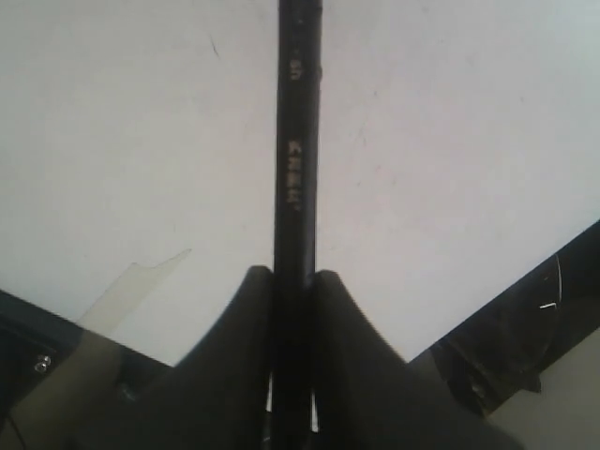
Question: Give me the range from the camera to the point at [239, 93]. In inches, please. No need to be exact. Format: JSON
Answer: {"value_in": 9}

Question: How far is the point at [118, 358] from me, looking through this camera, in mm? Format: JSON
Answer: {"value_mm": 298}

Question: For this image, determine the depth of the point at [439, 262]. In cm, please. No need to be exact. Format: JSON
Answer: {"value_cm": 31}

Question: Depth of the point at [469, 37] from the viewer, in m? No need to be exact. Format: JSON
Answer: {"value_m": 0.23}

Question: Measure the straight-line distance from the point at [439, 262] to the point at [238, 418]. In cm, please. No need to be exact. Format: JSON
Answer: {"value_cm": 27}

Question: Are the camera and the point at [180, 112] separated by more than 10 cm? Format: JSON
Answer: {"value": true}

